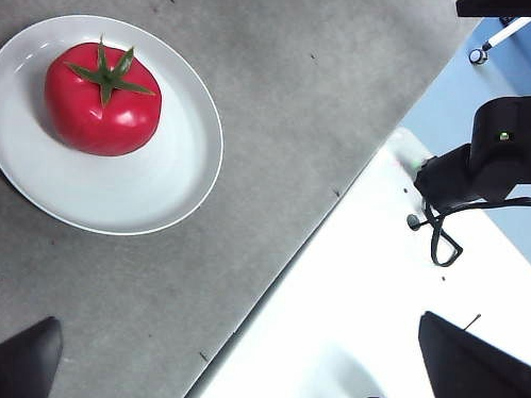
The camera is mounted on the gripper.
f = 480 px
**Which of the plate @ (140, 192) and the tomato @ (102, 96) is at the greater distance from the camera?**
The plate.

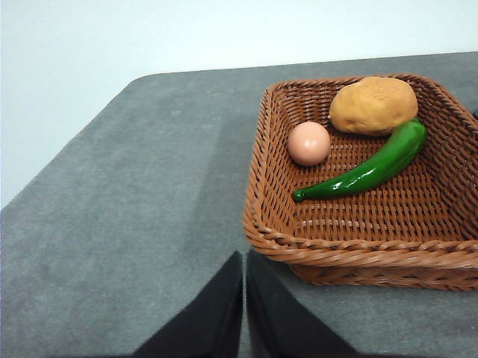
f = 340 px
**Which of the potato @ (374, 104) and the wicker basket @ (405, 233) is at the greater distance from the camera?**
The potato.

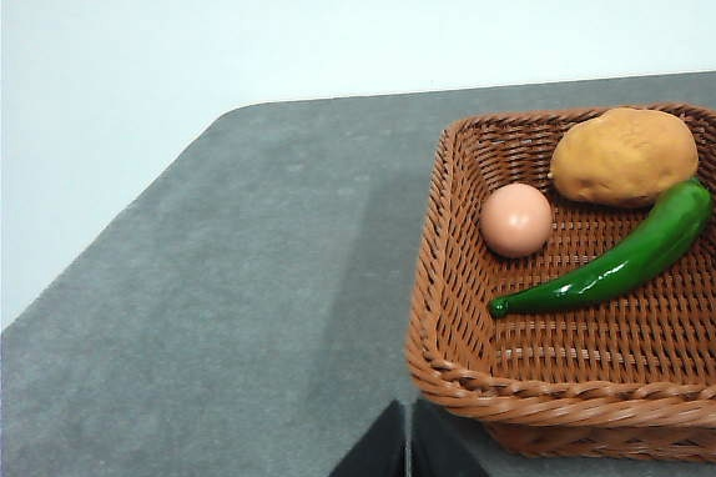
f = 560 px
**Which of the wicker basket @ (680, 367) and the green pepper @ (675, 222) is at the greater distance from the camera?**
The green pepper.

